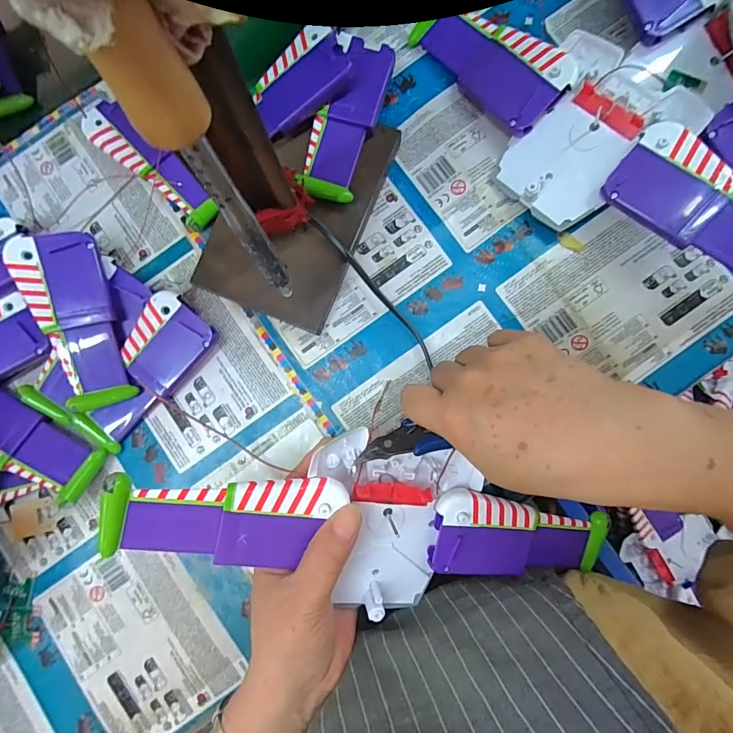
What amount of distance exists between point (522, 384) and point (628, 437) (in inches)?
1.91

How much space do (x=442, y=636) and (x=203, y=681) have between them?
0.614 ft

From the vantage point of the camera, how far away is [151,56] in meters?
0.105

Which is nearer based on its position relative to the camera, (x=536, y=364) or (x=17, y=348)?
(x=536, y=364)

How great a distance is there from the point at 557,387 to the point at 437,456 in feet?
0.310

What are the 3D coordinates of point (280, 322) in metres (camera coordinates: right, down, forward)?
(-0.064, -0.033, 0.308)

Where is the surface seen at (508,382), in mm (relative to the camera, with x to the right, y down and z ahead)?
(70, 8, 203)

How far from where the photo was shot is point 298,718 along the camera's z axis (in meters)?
0.224

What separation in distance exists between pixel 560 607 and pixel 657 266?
0.232 metres

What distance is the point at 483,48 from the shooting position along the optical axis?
0.285m

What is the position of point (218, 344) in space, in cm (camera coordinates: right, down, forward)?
(-11.1, -1.6, 30.8)

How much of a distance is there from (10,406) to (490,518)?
342 millimetres

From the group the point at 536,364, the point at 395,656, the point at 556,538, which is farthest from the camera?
the point at 556,538

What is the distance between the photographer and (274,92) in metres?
0.288

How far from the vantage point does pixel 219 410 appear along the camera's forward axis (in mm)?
306

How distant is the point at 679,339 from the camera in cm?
28.2

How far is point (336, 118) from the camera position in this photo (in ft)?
0.946

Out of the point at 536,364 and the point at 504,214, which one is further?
the point at 504,214

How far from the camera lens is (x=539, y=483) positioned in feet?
0.631

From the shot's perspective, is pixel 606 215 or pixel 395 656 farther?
pixel 606 215

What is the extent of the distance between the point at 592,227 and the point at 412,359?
0.158 metres

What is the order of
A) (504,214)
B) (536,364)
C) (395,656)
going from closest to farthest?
(536,364) → (395,656) → (504,214)

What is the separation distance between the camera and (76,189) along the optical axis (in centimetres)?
32.0
